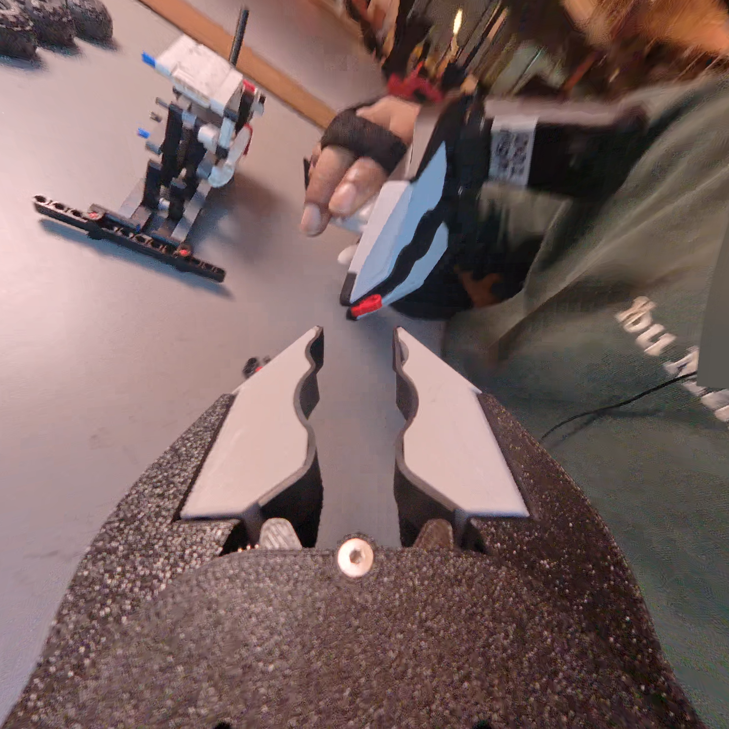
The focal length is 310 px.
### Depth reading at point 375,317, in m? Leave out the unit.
0.312

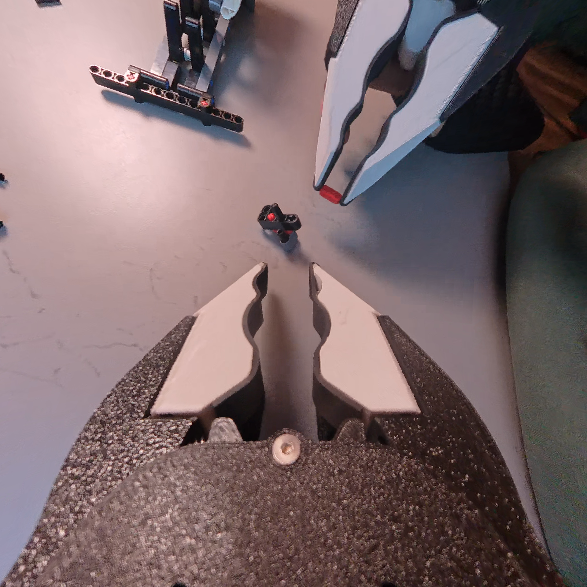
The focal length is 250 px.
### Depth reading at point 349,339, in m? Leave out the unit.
0.086

